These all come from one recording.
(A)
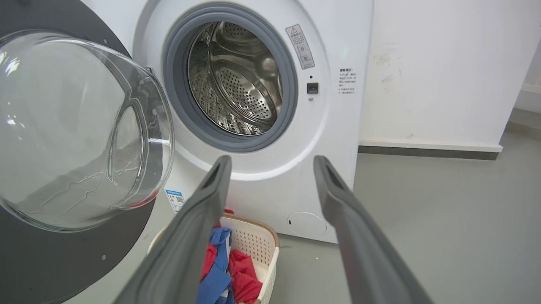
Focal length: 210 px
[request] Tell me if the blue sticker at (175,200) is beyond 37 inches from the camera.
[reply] no
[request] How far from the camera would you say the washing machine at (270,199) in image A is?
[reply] From where the picture was taken, the washing machine at (270,199) in image A is about 23.5 inches away.
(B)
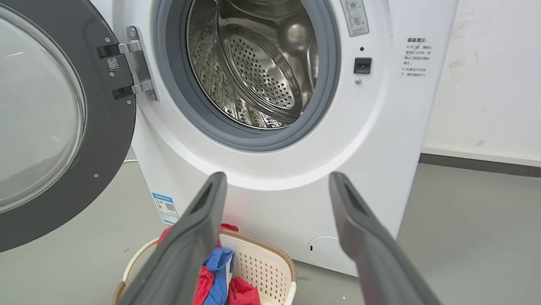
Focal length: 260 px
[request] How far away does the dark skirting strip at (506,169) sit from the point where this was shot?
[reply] Looking through the camera, the dark skirting strip at (506,169) is about 34.6 inches away.
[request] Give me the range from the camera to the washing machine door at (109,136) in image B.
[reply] The range from the camera to the washing machine door at (109,136) in image B is 19.8 inches.
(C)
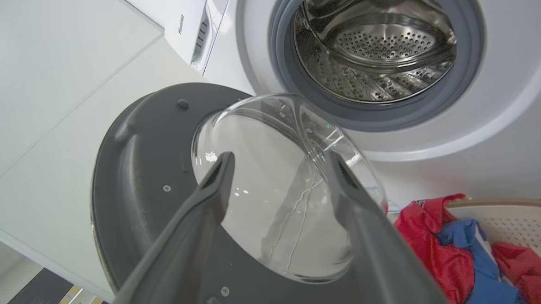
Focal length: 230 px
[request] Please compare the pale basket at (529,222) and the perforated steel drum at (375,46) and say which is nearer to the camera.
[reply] Checking the pale basket at (529,222) against the perforated steel drum at (375,46), the one with less depth is the pale basket.
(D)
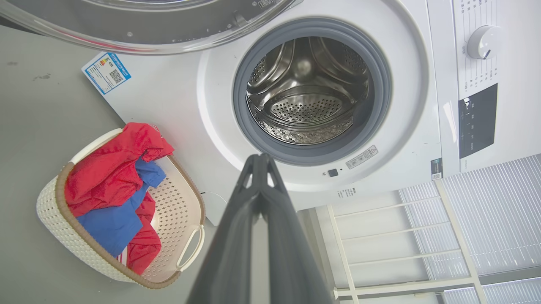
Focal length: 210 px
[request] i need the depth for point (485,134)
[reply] From where the picture was taken, point (485,134) is about 17.6 inches away.
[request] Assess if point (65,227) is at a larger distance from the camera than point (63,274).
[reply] no
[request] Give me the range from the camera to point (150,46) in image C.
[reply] The range from the camera to point (150,46) in image C is 43.5 inches.
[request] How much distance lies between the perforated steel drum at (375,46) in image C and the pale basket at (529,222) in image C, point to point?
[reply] Measured point to point, the perforated steel drum at (375,46) in image C and the pale basket at (529,222) in image C are 22.5 inches apart.
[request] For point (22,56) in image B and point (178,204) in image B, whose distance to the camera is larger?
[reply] Of point (22,56) in image B and point (178,204) in image B, the one with the larger depth is point (178,204) in image B.
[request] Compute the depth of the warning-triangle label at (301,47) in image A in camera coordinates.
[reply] From the lens, the warning-triangle label at (301,47) in image A is about 15.7 inches away.
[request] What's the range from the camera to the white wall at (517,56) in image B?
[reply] The white wall at (517,56) in image B lies at roughly 28.8 inches from the camera.
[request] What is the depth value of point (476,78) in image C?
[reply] The camera is separated from point (476,78) in image C by 12.7 inches.
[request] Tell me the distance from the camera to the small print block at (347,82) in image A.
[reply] In camera coordinates, the small print block at (347,82) in image A has a depth of 15.2 inches.
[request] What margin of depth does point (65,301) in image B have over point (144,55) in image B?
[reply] The front-to-back separation from point (144,55) in image B back to point (65,301) in image B is 3.7 inches.
